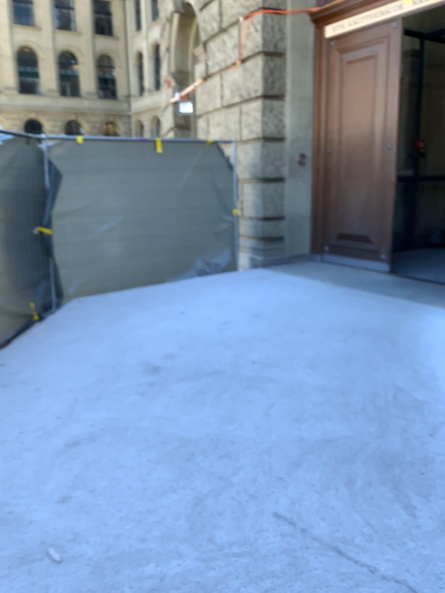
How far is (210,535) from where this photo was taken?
196 cm

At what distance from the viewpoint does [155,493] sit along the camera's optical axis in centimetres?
220

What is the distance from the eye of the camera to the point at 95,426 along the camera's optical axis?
2.77 metres

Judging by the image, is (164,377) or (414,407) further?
(164,377)

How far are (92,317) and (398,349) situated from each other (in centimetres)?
279

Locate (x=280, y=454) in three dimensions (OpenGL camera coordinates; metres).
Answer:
(0.28, -0.78, -2.45)

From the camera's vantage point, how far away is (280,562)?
1.82 m

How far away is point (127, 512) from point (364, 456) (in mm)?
1130

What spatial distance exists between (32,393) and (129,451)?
3.34 feet

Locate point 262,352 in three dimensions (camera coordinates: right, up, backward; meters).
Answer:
(0.29, -0.43, -3.73)

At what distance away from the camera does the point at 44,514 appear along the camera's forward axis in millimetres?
2100

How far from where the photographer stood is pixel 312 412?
9.28 feet

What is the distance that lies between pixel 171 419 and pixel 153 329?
1.62 meters

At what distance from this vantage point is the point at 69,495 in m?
2.20

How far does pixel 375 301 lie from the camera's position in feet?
15.5

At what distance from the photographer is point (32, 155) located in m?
4.93

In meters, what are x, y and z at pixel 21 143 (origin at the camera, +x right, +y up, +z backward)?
(-1.94, 1.44, -4.78)

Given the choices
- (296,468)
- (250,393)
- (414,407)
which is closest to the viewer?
(296,468)

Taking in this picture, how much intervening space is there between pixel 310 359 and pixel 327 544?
175 centimetres

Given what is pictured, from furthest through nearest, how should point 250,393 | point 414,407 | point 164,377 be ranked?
point 164,377
point 250,393
point 414,407

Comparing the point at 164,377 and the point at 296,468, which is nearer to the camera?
the point at 296,468

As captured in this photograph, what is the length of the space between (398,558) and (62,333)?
10.9 feet
